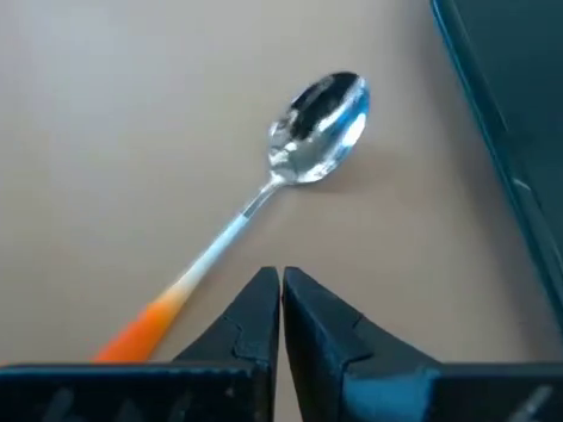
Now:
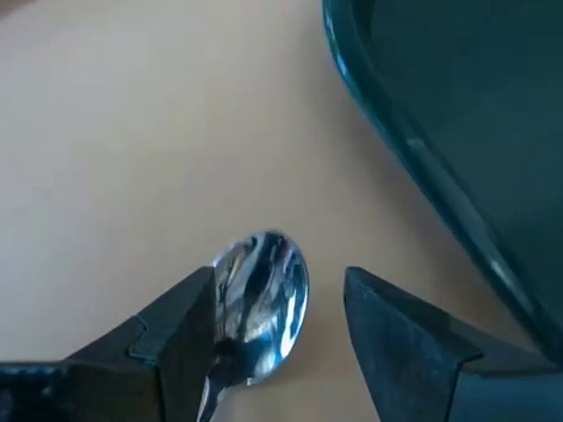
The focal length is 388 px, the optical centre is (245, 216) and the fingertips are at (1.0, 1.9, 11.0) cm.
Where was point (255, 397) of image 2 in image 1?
[303, 198]
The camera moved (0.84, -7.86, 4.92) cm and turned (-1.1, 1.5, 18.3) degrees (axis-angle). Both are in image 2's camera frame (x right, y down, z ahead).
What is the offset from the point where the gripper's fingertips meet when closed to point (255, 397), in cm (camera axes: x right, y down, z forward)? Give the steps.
In image 1: (303, 198)
Lens distortion: small
Corrected for the turn = (303, 198) rotated by (1.1, -1.5, -18.3) degrees = (283, 175)
Shift in y = 175 − 397 = -222 px
Pixels from centre = 175 − 216 = -41 px
Depth = (focal length × move down − pixels from centre × move ahead) / shift = (388 × (-7.86) − (-41) × 4.92) / (-222) = (-3049.68 − (-201.72)) / (-222) = -2847.96 / (-222) = 12.8 cm
Right of the camera = (x − centre x) × depth / focal length = (255 − 245) × 12.8 / 388 = 0.3 cm
Down from the camera = (y − centre y) × depth / focal length = (397 − 216) × 12.8 / 388 = 6.0 cm
From the fingertips = (right, down, depth) − fingertips = (0.3, 6.0, 12.8) − (1.0, 1.9, 11.0) = (-0.7, 4.1, 1.8) cm
Is that point where the fingertips would close? no
